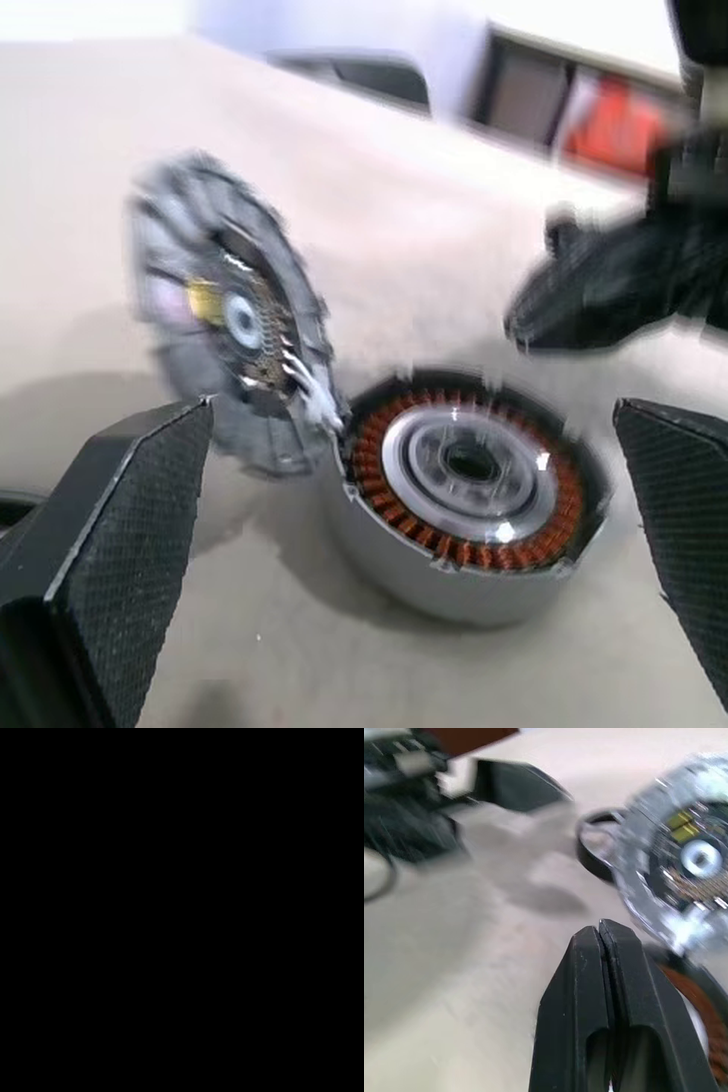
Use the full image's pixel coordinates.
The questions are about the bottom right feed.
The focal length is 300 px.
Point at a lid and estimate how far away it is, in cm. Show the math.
Location: (712, 857)
Endpoints: (714, 755), (714, 950)
Span in pixels = 950 − 755 = 195 px
Real span ≈ 8.3 cm
Distance from the camera = focal length × real span ÷ span in pixels = 300 × 8.3 ÷ 195 = 12.8 cm
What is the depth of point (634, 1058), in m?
0.061
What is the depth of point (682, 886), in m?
0.136
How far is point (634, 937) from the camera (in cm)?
7.9
